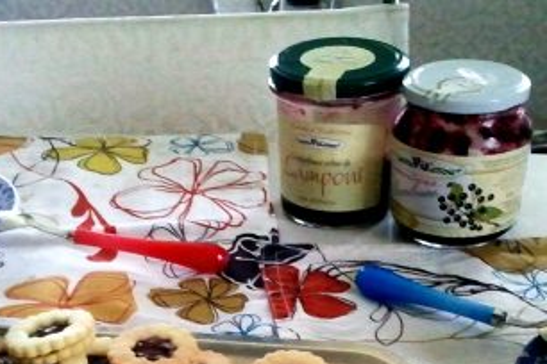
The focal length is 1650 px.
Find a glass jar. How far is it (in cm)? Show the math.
Pixel: (336, 127)
Edges: (329, 225), (342, 38)
Size in the image = √((342 − 329)² + (225 − 38)²) = 187 px
True size ≈ 11.2 cm
Depth = focal length × true size ÷ size in the image = 1650 × 11.2 ÷ 187 = 98.8 cm
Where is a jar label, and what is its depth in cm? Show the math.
Pixel: (456, 191)
Edges: (392, 190), (521, 193)
Size in the image = √((521 − 392)² + (193 − 190)²) = 129 px
True size ≈ 7.6 cm
Depth = focal length × true size ÷ size in the image = 1650 × 7.6 ÷ 129 = 97.2 cm
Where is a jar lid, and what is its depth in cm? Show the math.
Pixel: (338, 68)
Edges: (270, 70), (408, 65)
Size in the image = √((408 − 270)² + (70 − 65)²) = 138 px
True size ≈ 8.2 cm
Depth = focal length × true size ÷ size in the image = 1650 × 8.2 ÷ 138 = 98.0 cm
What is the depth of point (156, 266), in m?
1.016
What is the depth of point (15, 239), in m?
1.036
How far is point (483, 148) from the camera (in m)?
0.945
